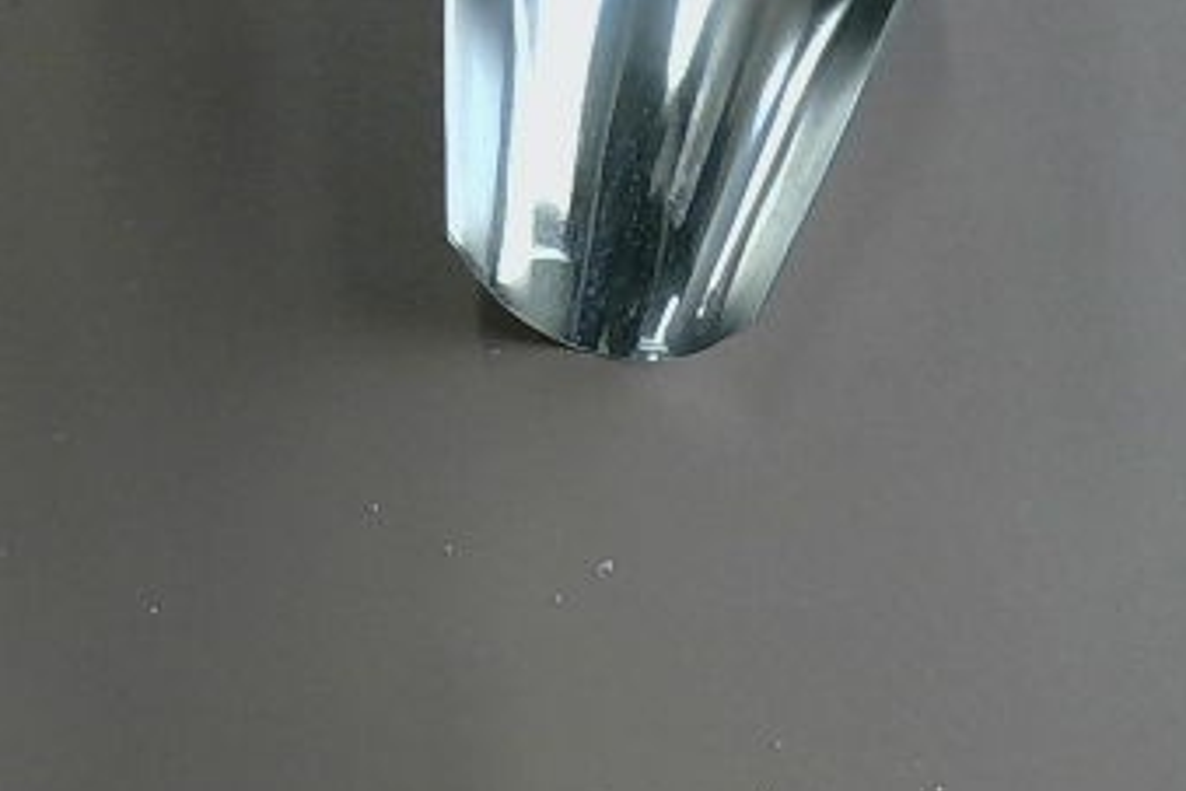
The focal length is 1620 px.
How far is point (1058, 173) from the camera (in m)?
0.355
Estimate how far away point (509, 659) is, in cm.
35.7
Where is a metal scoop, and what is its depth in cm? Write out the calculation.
Location: (655, 15)
Edge pixels: (442, 66), (872, 66)
Size in the image = 872 − 442 = 430 px
Physical size ≈ 8.9 cm
Distance = focal length × physical size / size in the image = 1620 × 8.9 / 430 = 33.5 cm
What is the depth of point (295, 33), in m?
0.357
